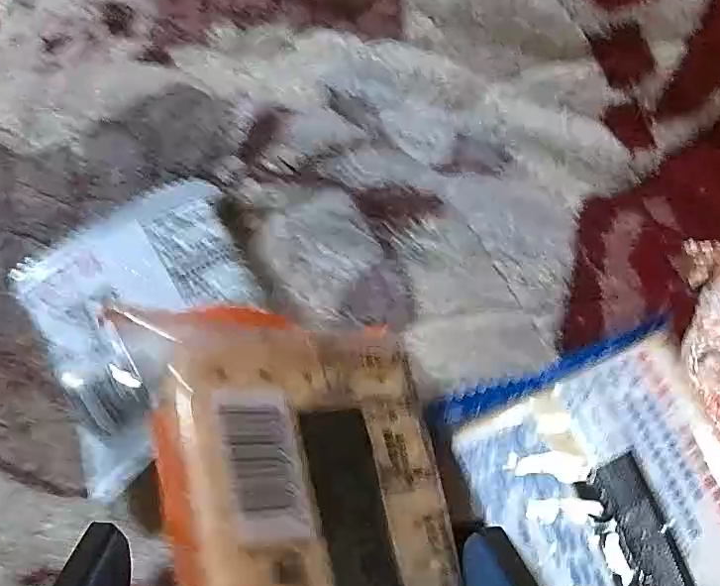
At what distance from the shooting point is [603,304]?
16.1 centimetres

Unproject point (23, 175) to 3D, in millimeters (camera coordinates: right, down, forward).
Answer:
(-109, -43, 179)

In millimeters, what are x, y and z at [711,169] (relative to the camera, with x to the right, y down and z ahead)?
(129, -50, 195)

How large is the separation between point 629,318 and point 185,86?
15.2 cm

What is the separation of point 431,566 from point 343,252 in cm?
9.0

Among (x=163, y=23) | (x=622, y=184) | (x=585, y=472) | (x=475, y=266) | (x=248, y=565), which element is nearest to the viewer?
(x=248, y=565)

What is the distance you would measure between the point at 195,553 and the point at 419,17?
197mm

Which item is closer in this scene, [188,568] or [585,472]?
[188,568]

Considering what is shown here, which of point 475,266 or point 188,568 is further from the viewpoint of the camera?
point 475,266

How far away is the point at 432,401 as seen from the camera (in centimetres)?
14.8

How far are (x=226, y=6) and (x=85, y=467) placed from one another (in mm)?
191

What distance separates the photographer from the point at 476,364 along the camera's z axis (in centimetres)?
15.4

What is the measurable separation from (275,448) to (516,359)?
7.8 cm

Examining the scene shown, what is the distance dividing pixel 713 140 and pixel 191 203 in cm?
18.0

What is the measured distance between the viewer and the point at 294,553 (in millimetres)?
93

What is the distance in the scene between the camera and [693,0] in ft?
0.555

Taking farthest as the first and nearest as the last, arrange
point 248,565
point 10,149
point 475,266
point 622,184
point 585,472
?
point 622,184 > point 10,149 > point 475,266 > point 585,472 > point 248,565

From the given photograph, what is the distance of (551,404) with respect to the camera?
0.122 metres

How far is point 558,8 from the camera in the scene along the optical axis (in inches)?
7.49

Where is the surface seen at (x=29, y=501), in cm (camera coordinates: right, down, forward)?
(-8.0, 4.9, 12.7)

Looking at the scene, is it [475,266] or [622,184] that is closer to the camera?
[475,266]

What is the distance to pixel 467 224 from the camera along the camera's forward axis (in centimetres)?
16.7

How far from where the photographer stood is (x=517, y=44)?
20.4 centimetres
